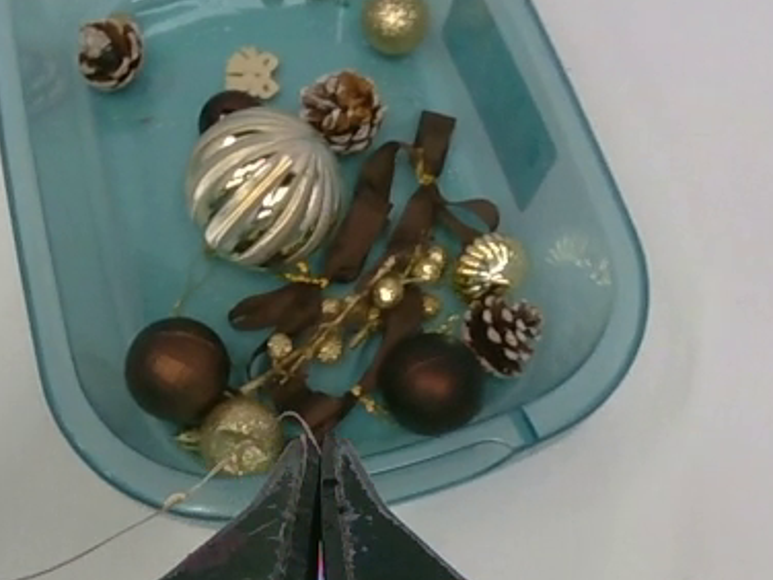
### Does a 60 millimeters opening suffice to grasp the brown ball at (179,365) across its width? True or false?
true

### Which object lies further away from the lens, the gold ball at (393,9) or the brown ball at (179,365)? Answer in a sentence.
Between the gold ball at (393,9) and the brown ball at (179,365), the object deeper in the scene is the gold ball.

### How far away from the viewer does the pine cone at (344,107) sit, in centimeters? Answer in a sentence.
The pine cone at (344,107) has a depth from the camera of 41.6 centimeters.

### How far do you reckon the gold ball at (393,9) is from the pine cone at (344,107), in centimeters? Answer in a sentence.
The 3D distance between the gold ball at (393,9) and the pine cone at (344,107) comes to 7.7 centimeters.

